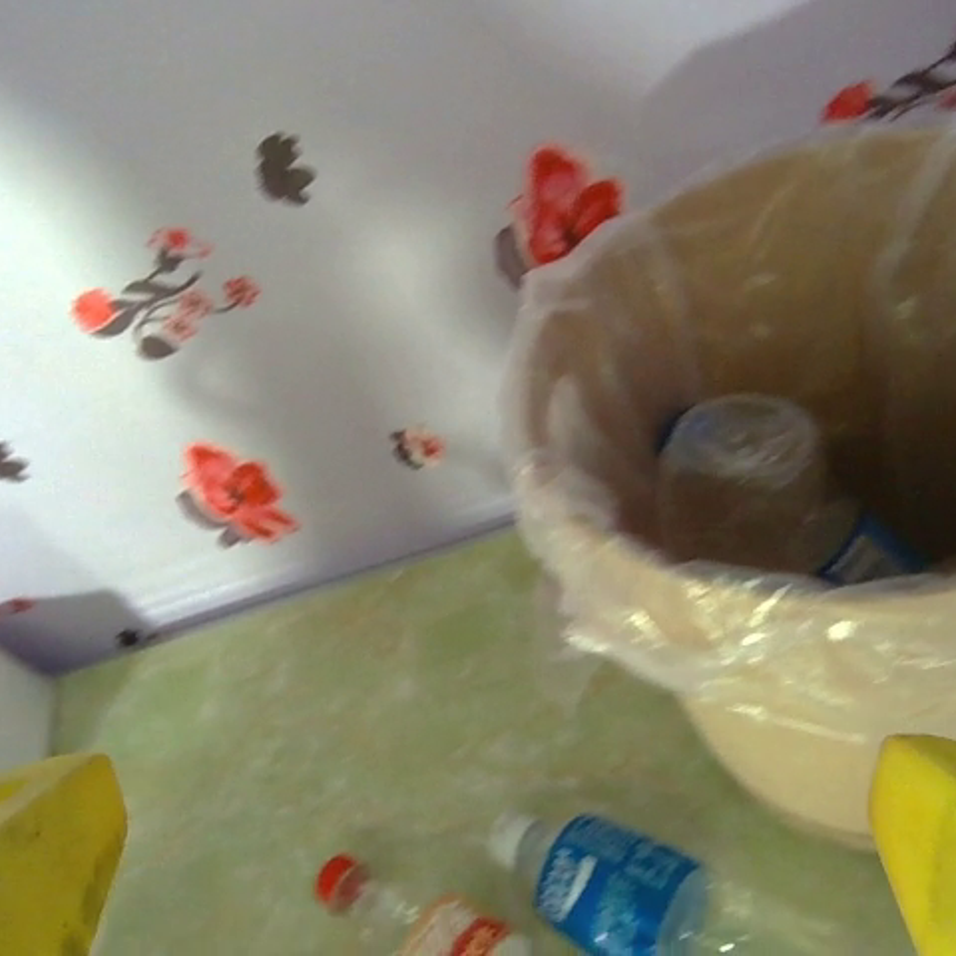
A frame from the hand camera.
The lateral correction needed for the bin at pixel 833,688 is to the right.
The along-axis distance from the fingertips to the bin at pixel 833,688 works out to 0.099 meters.
